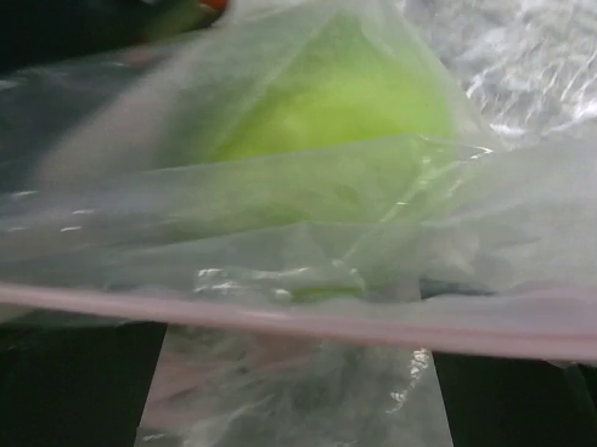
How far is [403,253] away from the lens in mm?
163

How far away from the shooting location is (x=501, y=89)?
0.185 metres

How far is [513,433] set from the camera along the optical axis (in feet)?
0.262

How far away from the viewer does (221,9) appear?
0.076 m

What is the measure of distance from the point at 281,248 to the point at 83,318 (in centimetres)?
7.2

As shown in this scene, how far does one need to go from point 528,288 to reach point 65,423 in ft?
0.481

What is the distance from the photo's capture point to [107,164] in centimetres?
16.0

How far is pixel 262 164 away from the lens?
0.162m

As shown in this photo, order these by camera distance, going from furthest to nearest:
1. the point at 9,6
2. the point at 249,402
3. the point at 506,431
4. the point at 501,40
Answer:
the point at 501,40
the point at 249,402
the point at 506,431
the point at 9,6

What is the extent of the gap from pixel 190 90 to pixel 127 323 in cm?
9.0

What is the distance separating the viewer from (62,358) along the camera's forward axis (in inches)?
3.42

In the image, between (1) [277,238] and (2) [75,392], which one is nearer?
(2) [75,392]

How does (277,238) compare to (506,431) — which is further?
(277,238)

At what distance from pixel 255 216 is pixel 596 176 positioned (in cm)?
13.0

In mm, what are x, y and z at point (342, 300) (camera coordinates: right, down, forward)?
(14, 25, 156)

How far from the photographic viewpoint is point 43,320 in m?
0.096

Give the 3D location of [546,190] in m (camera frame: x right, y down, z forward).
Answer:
(0.093, -0.012, 0.175)

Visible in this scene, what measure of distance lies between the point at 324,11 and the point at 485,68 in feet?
0.225

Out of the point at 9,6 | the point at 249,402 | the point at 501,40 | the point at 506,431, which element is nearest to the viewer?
the point at 9,6

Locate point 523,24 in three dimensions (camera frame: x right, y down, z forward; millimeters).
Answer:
(93, -82, 192)

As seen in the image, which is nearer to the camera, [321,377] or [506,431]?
[506,431]

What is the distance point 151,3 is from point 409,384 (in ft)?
0.457

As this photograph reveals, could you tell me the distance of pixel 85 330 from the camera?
0.095m
